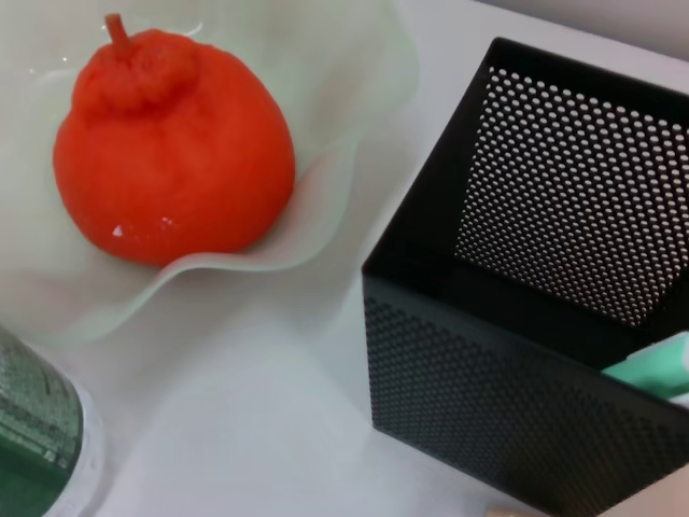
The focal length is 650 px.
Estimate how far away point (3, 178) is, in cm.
27.2
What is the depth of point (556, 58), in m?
0.15
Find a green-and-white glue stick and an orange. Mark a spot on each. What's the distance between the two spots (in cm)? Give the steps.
Green-and-white glue stick: pixel (650, 372), depth ~ 11.8 cm
Orange: pixel (172, 163), depth ~ 21.9 cm
Offset across the image ~ 12.5 cm
Depth offset = 21.9 - 11.8 = 10.1 cm
Distance = sqrt(offset across the image**2 + depth offset**2) = sqrt(12.5**2 + 10.1**2) = 16.1 cm
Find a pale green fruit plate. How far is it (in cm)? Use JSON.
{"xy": [323, 183], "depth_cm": 22.1}
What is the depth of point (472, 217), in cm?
21.3
